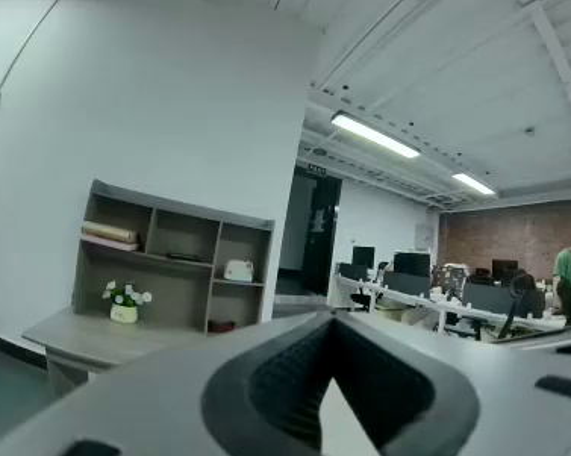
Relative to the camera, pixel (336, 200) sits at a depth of 416 cm.
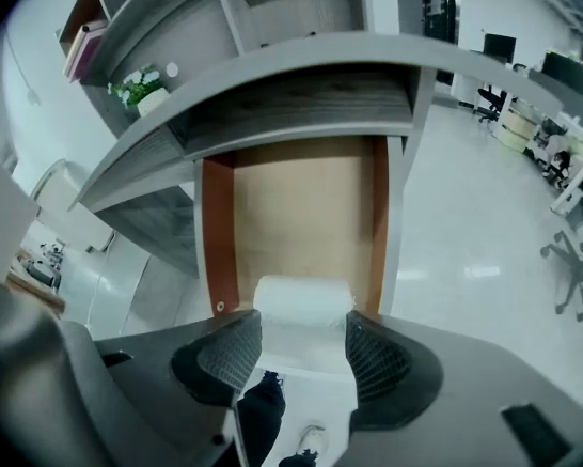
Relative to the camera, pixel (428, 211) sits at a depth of 60 cm.
